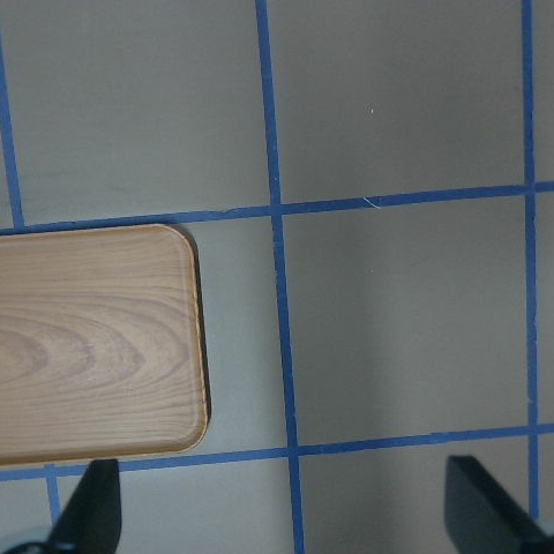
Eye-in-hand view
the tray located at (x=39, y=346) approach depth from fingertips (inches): 13.8
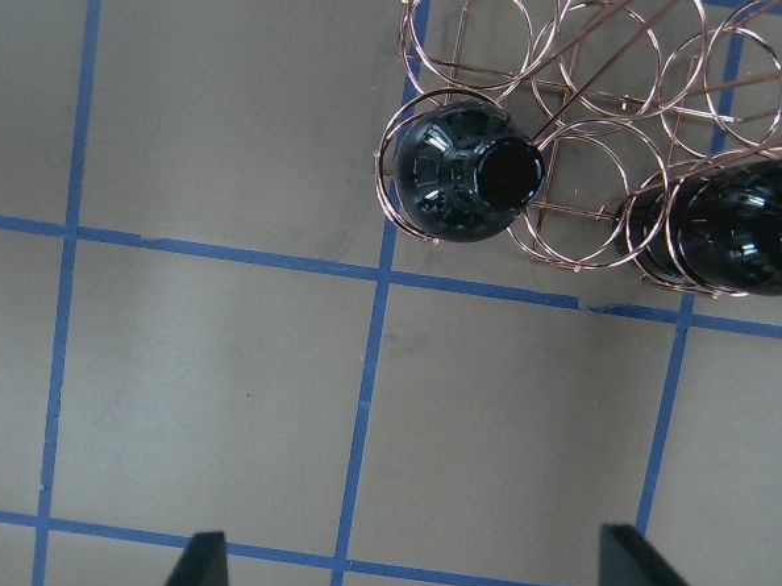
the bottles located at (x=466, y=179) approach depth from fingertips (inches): 3.1
